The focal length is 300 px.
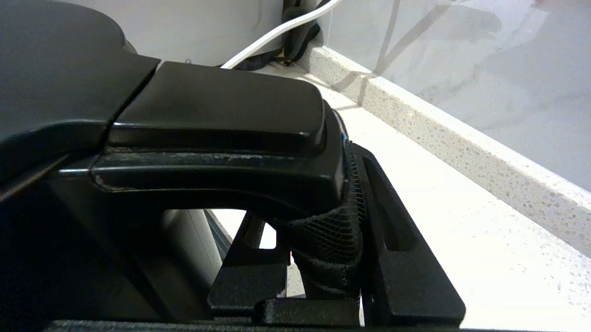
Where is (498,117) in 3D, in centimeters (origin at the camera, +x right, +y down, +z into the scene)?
(20.2, -4.9, 29.7)

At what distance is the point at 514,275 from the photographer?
25.1 cm

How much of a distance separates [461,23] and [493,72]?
0.06m

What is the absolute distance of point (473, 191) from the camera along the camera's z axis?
0.32 m

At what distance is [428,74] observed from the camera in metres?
0.34

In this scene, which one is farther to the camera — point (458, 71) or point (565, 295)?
point (458, 71)

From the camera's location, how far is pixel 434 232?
0.28 m

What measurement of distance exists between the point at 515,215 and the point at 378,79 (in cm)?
22.2

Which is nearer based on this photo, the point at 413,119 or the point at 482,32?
the point at 482,32

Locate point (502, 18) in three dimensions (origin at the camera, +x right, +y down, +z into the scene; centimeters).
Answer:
(18.0, -13.0, 26.0)

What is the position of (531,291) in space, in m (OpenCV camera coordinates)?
(0.190, 0.101, 0.241)

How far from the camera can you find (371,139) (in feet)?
1.24

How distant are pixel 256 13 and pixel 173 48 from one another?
0.12m

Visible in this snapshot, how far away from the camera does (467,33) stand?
0.947ft

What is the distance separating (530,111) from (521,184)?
0.07 meters

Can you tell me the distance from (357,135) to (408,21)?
0.464ft

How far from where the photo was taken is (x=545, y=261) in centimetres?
26.1

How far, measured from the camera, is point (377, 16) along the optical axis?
36.3cm

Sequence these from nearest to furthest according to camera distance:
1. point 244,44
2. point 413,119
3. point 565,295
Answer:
point 565,295 < point 413,119 < point 244,44

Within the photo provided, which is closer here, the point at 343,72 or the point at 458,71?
the point at 458,71

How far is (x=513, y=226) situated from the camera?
0.29 meters

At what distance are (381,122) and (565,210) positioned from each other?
21.1cm

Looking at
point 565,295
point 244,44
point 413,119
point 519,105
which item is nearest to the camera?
point 565,295
